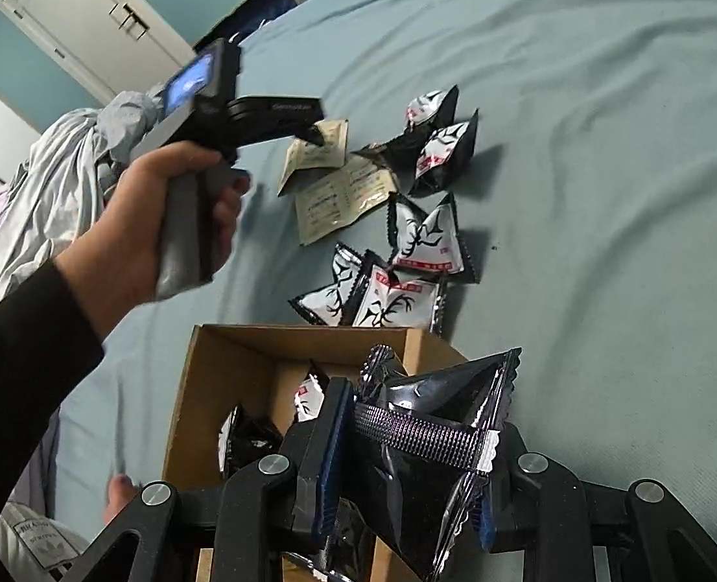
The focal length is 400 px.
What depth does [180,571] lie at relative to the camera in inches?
2.25

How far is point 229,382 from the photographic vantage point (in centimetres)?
26.1

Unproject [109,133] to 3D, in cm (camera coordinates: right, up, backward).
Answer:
(-70.2, 42.4, -88.5)

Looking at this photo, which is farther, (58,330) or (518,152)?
(518,152)

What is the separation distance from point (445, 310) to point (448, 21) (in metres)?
0.398

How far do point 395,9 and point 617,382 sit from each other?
615 millimetres

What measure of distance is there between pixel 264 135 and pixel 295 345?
16.2 centimetres

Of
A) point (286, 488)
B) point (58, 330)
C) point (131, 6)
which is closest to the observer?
point (286, 488)

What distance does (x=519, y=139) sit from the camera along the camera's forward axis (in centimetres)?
26.7

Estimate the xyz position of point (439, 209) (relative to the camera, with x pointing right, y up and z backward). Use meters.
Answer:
(0.048, 0.048, -0.231)

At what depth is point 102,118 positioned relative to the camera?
0.931 metres

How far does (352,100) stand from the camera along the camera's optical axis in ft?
1.400

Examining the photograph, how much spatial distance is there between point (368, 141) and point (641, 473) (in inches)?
13.73

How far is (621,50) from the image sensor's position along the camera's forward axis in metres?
0.248

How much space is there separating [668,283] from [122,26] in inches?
119.28

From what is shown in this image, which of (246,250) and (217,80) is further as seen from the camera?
(246,250)

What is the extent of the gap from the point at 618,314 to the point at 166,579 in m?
0.217

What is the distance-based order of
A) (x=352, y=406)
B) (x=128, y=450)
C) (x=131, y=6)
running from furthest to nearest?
(x=131, y=6) > (x=128, y=450) > (x=352, y=406)

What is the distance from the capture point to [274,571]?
0.178 feet

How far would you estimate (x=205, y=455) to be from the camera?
24.1cm

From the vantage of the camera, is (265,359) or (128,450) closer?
(265,359)

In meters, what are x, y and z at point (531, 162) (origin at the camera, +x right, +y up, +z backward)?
(0.120, 0.091, -0.253)

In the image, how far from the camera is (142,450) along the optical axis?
0.358 meters
